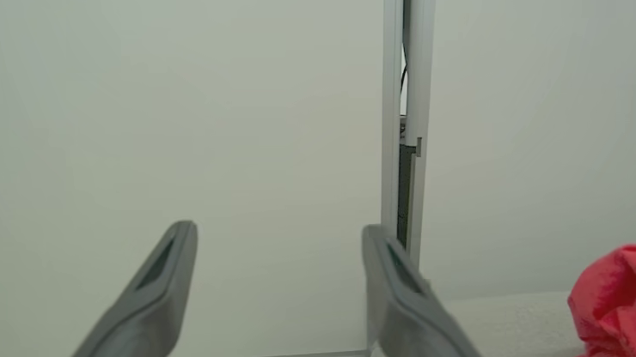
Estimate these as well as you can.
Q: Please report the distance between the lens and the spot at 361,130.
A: about 0.735 m
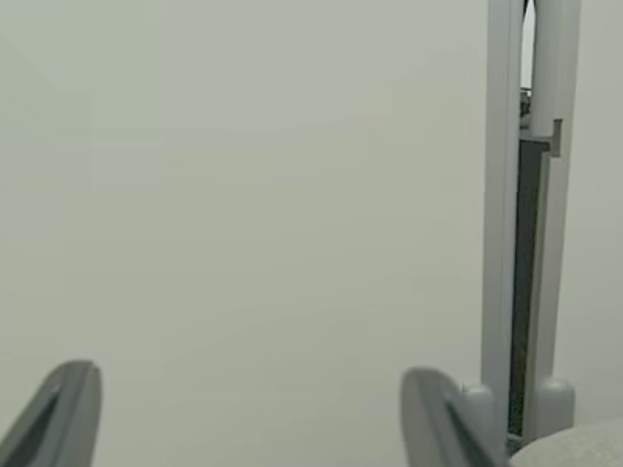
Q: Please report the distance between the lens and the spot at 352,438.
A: about 0.807 m
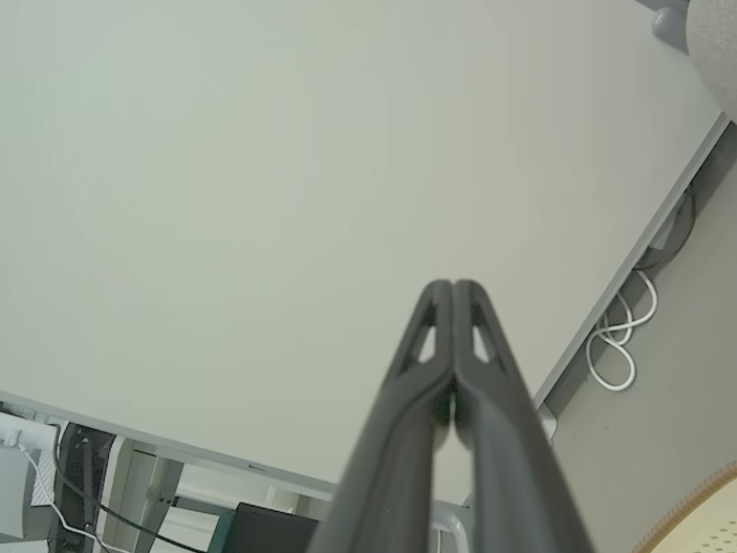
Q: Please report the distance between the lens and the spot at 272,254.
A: about 0.818 m
